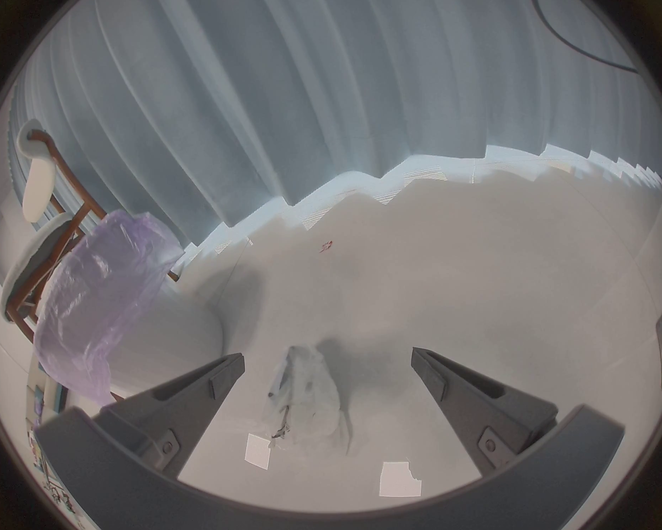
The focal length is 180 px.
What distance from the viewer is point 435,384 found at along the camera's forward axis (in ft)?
0.230

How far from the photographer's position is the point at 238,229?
1.633 feet

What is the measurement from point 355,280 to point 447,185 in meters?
0.262

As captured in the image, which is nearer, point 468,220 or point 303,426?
point 303,426

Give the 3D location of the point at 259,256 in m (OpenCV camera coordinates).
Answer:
(-0.160, -0.019, 0.394)

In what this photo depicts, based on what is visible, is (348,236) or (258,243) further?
(258,243)

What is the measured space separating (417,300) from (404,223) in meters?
0.136

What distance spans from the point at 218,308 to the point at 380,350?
1.065 ft

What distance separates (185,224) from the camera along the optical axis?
497 millimetres

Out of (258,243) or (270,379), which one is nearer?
(270,379)

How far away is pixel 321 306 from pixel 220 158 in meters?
0.433

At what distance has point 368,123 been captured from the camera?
298mm

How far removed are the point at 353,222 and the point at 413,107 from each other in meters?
0.273

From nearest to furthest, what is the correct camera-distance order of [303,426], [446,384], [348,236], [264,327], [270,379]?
1. [446,384]
2. [303,426]
3. [270,379]
4. [264,327]
5. [348,236]

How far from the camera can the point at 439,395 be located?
66 millimetres

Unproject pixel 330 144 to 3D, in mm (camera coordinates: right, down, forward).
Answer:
(-2, -282, 384)

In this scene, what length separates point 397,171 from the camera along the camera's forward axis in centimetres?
36.9

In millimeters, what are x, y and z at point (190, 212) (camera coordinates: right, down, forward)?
(-449, -166, 486)

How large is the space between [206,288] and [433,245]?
486 mm

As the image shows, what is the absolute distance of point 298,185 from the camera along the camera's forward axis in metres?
0.400

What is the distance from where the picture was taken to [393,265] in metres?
0.231

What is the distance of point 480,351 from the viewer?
129 millimetres

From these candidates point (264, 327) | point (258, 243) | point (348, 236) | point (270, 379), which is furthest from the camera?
point (258, 243)
